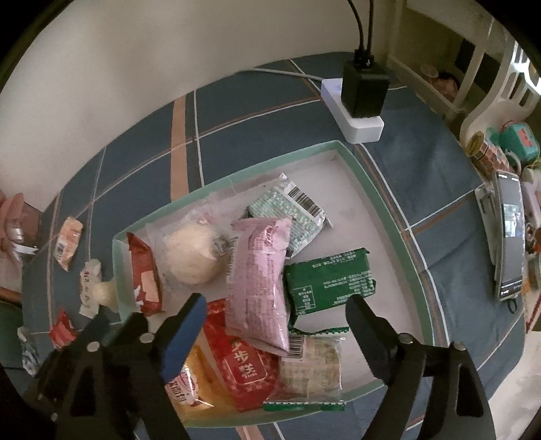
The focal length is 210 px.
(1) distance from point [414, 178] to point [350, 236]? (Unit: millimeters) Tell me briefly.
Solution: Somewhere around 118 mm.
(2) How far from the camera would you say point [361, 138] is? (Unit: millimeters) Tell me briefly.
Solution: Roughly 218 mm from the viewpoint.
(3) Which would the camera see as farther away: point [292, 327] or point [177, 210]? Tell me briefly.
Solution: point [177, 210]
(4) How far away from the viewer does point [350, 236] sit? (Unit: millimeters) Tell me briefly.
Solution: 192 mm.
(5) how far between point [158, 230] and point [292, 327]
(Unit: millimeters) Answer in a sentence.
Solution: I'd say 170 mm.
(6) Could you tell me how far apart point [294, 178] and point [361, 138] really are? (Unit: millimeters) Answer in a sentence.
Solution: I get 102 mm.
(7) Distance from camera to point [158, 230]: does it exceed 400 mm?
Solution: No
